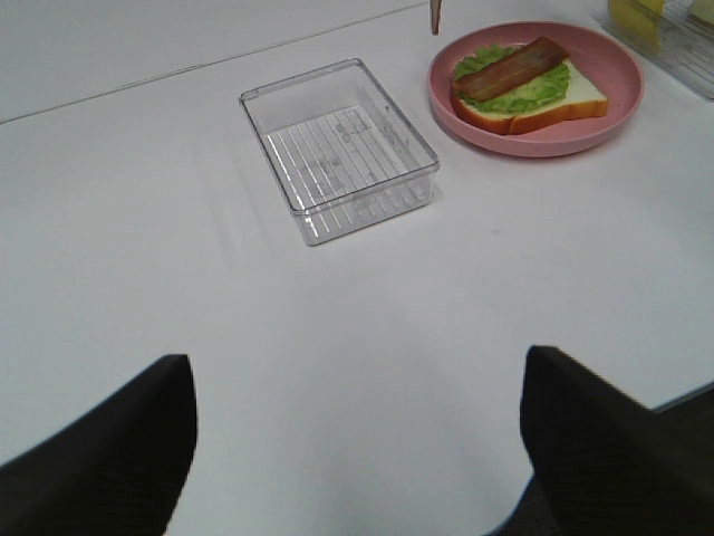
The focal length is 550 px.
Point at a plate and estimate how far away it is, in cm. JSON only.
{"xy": [598, 56], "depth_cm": 58.9}
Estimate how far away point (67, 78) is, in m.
0.694
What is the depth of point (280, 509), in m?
0.339
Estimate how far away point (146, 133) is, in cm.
60.6
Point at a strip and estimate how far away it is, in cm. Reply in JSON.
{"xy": [541, 55], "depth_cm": 57.2}
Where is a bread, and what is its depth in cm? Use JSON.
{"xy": [584, 101], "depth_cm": 53.4}
